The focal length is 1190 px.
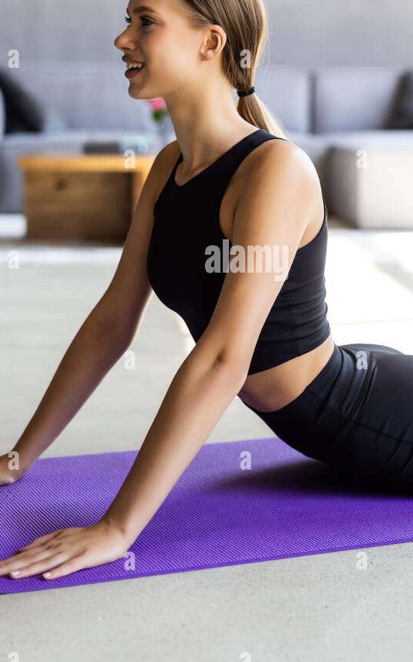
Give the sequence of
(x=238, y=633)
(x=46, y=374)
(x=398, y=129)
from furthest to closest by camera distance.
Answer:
(x=398, y=129) → (x=46, y=374) → (x=238, y=633)

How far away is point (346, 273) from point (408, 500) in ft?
8.28

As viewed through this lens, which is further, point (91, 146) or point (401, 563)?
point (91, 146)

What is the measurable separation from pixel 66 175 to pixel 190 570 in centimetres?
388

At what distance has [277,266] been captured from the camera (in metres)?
1.70

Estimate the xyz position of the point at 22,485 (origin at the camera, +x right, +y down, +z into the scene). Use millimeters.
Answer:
(-313, 262, 2038)

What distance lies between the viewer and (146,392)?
2807 mm

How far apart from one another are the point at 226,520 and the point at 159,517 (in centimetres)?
11

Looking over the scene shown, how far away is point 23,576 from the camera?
1680mm

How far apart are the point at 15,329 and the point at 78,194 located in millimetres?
2026

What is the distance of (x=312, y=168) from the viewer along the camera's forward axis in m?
1.80

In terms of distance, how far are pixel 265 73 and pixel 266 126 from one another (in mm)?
4826

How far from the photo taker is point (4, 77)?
6.39 metres

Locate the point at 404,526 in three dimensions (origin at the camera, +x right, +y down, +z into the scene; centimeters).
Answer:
(31, 31, 188)

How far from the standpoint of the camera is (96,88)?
6.48 metres

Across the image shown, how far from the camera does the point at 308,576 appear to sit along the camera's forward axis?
1733 mm

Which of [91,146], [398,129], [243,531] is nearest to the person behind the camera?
[243,531]

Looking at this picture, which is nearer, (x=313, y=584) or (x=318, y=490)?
(x=313, y=584)

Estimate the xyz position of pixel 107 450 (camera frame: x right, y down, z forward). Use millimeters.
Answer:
(-194, 235, 2352)

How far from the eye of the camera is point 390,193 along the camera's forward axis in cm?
575

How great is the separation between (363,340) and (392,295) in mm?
717

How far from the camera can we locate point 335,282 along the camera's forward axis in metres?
4.28

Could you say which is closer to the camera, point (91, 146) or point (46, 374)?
point (46, 374)
